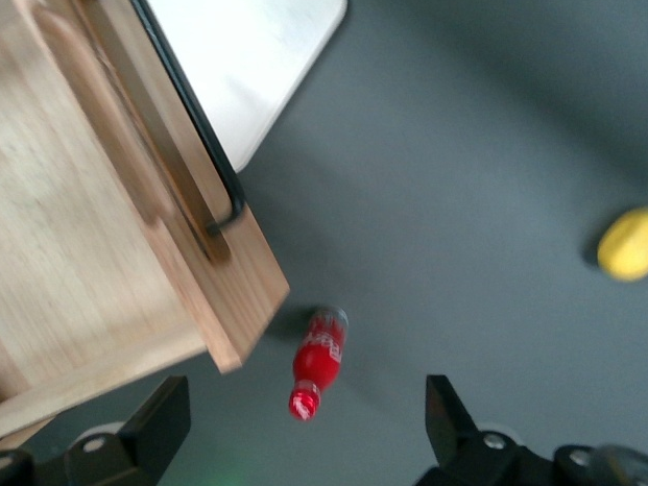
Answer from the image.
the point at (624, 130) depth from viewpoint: 0.45 m
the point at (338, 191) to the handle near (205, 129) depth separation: 0.27 m
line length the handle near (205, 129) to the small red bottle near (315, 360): 0.27 m
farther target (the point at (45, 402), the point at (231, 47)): The point at (231, 47)
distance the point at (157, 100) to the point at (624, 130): 0.49 m
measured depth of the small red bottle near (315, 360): 0.43 m
